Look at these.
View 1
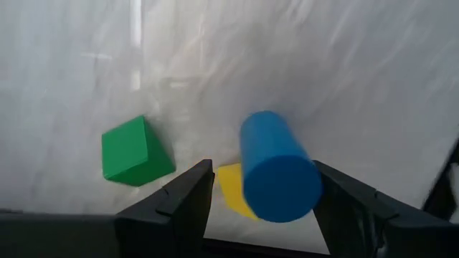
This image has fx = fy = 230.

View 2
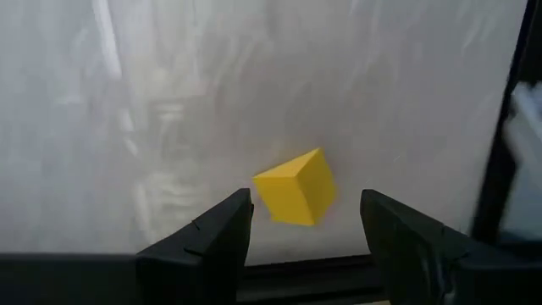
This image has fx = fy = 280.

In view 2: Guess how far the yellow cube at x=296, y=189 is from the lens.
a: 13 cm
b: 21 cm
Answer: a
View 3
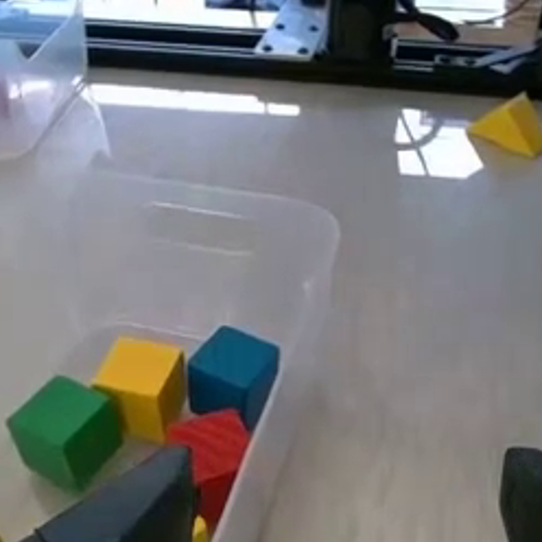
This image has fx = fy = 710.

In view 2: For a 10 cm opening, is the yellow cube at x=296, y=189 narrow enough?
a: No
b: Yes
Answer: b
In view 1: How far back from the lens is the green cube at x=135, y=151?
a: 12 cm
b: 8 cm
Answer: a
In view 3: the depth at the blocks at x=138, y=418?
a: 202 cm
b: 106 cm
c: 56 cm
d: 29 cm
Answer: d
